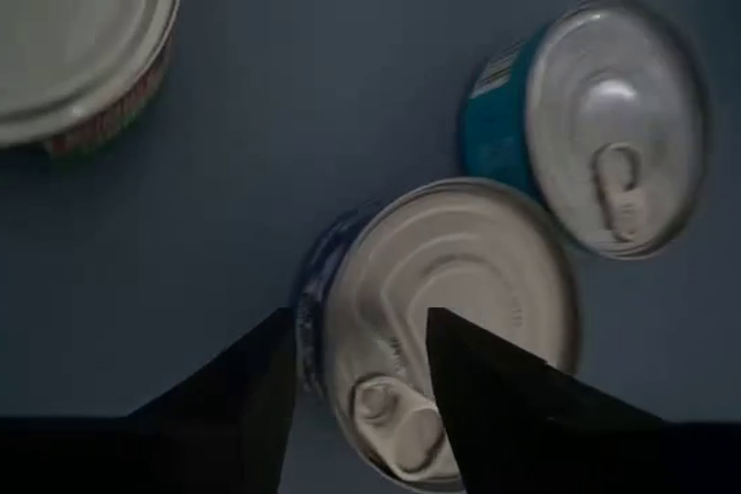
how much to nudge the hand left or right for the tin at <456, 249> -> Something like 0.026 m to the right.
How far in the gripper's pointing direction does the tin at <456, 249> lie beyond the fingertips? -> 0.015 m forward.
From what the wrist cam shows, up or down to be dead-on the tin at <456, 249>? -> Looks like up.
